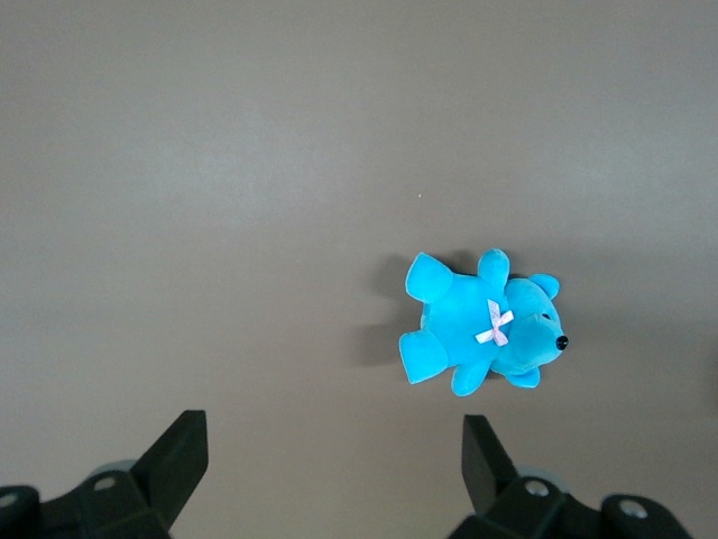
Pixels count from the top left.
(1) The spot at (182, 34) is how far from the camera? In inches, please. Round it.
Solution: About 20 inches.
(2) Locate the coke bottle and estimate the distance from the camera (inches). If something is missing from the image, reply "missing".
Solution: missing
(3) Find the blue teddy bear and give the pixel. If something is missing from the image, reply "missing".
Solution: (476, 326)
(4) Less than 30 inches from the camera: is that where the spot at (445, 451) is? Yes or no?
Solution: Yes.
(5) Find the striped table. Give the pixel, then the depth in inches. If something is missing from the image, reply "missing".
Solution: missing
